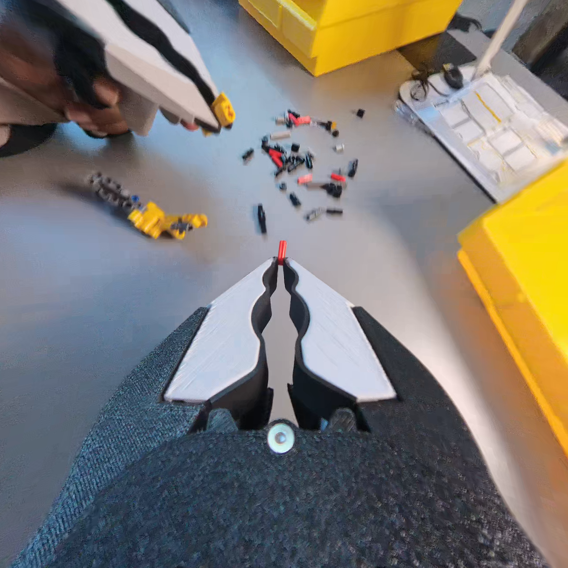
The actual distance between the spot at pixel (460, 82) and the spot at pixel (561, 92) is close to 224.9 cm.
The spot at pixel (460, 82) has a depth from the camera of 31.5 cm.
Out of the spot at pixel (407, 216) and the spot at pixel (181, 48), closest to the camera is the spot at pixel (181, 48).
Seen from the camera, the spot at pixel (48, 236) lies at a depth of 20.1 cm.
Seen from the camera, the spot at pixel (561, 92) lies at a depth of 156.5 cm.
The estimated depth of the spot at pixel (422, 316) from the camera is 20.7 cm.
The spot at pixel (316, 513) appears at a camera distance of 4.2 cm.
